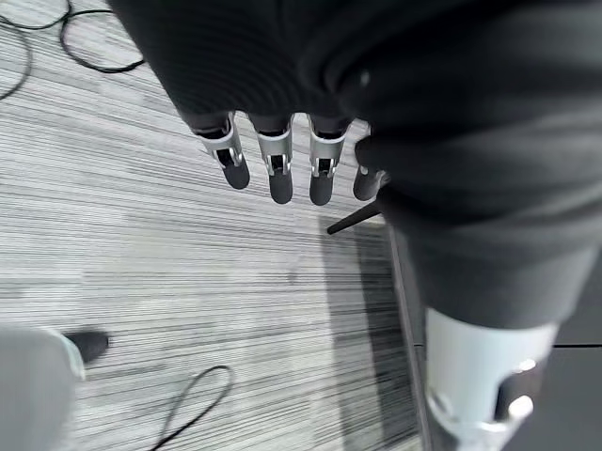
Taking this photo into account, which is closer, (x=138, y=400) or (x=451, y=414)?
(x=451, y=414)

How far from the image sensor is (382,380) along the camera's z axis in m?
0.862

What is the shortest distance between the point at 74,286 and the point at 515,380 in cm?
63.3

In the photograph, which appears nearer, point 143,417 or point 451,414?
point 451,414

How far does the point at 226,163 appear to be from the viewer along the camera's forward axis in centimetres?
14.8

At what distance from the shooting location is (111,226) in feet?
1.832

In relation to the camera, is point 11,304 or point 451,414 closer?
point 451,414

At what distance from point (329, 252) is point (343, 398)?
39.2 centimetres

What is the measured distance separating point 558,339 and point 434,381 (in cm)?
44.5

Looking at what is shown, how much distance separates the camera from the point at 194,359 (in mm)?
591

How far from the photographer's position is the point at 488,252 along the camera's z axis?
0.208ft

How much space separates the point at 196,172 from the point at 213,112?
62.5cm

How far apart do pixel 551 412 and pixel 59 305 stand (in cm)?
76.9

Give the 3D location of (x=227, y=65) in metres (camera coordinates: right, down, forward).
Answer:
(-0.019, -0.043, 0.071)

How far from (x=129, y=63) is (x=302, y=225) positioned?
0.532 meters

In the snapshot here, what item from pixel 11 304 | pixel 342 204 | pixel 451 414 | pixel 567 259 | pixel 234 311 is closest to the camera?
pixel 567 259

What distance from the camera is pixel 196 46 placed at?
66 mm

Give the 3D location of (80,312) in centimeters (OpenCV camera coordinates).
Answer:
(-39.2, 12.0, 50.8)

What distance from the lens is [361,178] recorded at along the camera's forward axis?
15.2cm

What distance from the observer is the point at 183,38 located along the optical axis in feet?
0.210

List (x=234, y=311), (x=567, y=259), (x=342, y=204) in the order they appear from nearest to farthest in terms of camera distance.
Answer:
1. (x=567, y=259)
2. (x=234, y=311)
3. (x=342, y=204)

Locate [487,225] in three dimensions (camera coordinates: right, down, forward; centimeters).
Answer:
(3.8, -0.4, 6.1)

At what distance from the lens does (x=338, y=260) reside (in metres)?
0.850
